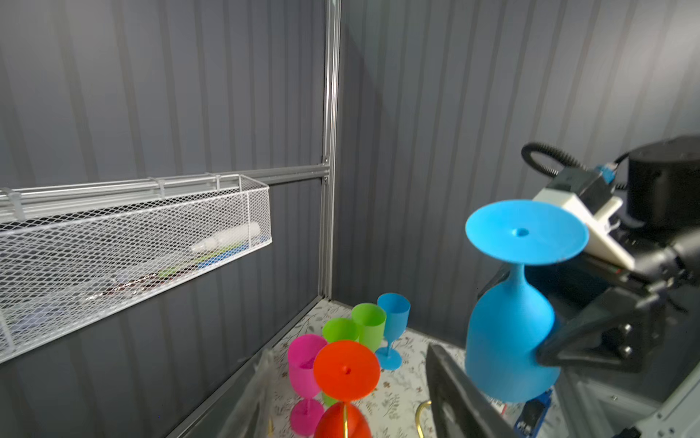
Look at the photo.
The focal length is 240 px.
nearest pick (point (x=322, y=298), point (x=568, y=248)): point (x=568, y=248)
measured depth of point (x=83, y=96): 31.5 centimetres
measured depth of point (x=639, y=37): 48.6 centimetres
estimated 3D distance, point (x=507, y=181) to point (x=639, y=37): 33.3 centimetres
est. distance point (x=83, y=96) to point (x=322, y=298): 81.7 centimetres
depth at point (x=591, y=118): 54.0 centimetres
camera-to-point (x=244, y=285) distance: 62.1 centimetres
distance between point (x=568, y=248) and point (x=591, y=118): 59.7 centimetres
